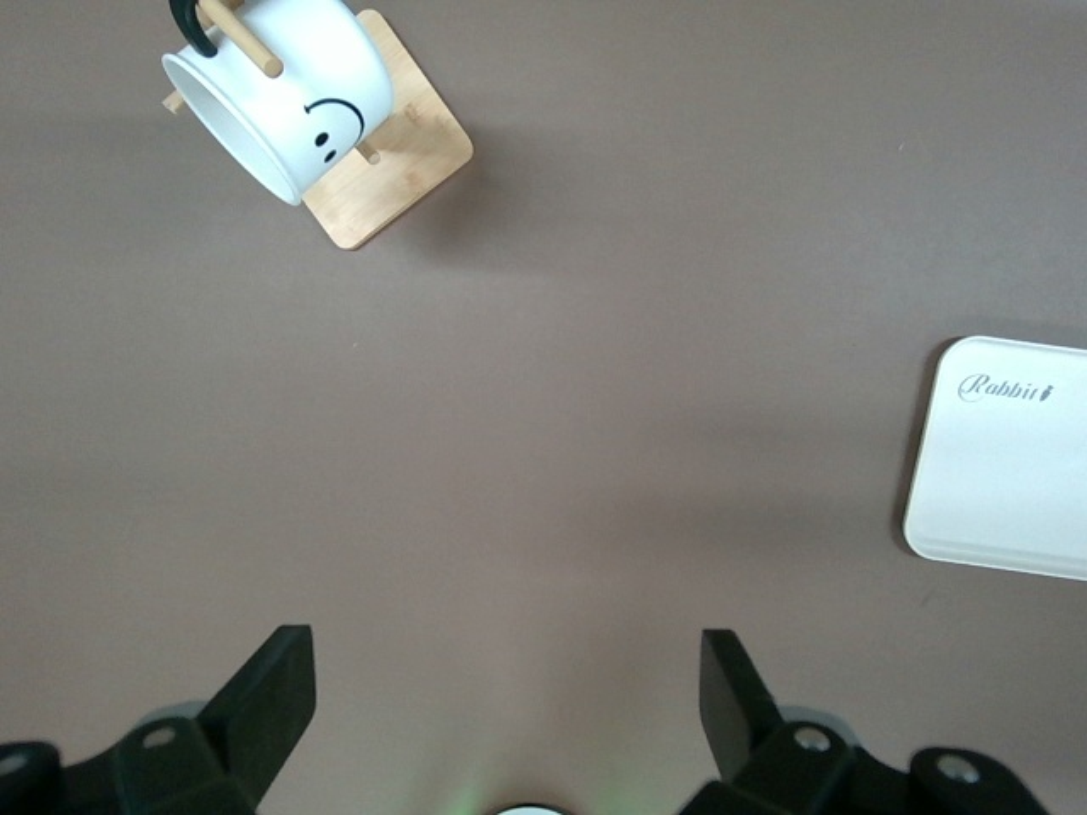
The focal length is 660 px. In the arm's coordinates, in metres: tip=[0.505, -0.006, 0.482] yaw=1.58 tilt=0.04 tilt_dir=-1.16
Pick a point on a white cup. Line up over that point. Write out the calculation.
White cup: at (289, 126)
Where the gripper would land: (559, 425)
Error right in the image ≈ -0.130 m
Error up in the image ≈ 0.196 m
Image right, in the arm's axes = (cos(yaw), sin(yaw)) = (cos(1.58), sin(1.58)) = (-0.009, 1.000)
Image up, in the arm's axes = (-sin(yaw), cos(yaw)) = (-1.000, -0.009)
Move = error right × image right + error up × image up = -0.130 × (-0.009, 1.000) + 0.196 × (-1.000, -0.009) = (-0.195, -0.132) m
Goal = tip + move = (0.505, -0.006) + (-0.195, -0.132) = (0.310, -0.138) m
Length of the move = √((-0.195)² + (-0.132)²) = 0.235 m
Lined up before moving (within 0.02 m)? 0.235 ≥ 0.02, so no
